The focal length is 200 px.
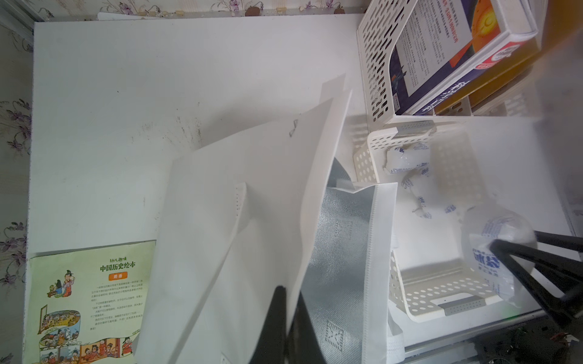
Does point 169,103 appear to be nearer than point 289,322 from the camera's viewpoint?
No

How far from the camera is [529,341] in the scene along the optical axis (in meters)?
0.410

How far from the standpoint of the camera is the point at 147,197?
0.380 m

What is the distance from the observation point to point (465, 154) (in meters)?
0.388

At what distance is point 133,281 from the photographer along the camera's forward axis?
1.158 ft

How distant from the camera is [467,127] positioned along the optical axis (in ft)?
1.314

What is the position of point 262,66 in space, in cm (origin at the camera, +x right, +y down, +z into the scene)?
(-5.6, -23.5, 45.4)

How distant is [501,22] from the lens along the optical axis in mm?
220

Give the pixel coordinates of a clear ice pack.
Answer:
[486,232]

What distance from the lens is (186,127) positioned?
41.1cm

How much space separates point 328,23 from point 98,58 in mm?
507

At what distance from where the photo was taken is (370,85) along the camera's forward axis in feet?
1.456

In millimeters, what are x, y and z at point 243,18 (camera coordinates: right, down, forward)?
(-103, -349, 472)

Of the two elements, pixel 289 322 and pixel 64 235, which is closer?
pixel 289 322

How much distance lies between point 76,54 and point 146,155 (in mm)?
250

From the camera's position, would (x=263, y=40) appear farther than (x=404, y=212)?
Yes

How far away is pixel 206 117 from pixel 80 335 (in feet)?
1.329

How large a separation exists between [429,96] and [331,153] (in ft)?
1.114
